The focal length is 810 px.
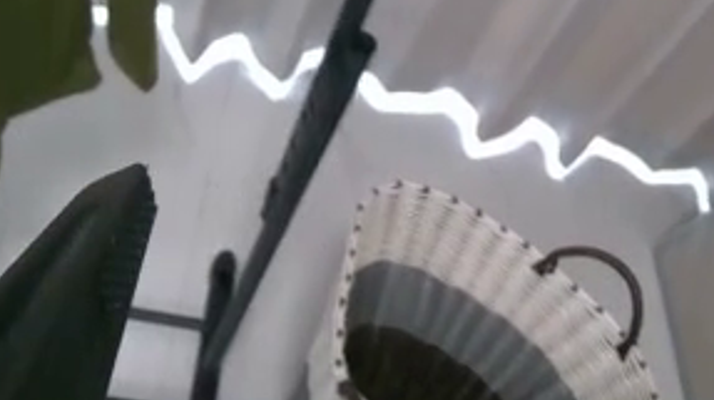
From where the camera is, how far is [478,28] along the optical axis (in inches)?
59.62

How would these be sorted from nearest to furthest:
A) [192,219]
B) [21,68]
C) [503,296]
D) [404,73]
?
[21,68] → [503,296] → [192,219] → [404,73]

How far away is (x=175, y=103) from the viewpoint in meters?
1.474

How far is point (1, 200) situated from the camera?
1.272 m

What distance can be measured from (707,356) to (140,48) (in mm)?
1168

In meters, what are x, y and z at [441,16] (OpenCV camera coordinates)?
(0.159, -0.340, 1.473)

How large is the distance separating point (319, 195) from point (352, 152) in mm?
124

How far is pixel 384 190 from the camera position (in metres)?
0.958

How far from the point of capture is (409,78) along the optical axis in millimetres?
1627

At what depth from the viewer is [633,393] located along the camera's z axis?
915 mm

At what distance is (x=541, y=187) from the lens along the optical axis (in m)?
1.672

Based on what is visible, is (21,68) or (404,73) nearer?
(21,68)

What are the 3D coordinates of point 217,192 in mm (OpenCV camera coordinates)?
(-238, -14, 1407)

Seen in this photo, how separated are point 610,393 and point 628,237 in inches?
31.25

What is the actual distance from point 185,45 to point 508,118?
66.4 cm

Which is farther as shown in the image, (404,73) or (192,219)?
(404,73)

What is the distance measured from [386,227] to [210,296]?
40.7 cm

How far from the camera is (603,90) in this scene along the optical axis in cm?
160.1

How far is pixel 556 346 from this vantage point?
39.88 inches

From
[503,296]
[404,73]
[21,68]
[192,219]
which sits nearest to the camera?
[21,68]

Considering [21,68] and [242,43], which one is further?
[242,43]

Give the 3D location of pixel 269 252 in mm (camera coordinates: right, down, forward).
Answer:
(-94, 57, 891)

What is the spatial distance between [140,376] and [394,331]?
14.94 inches
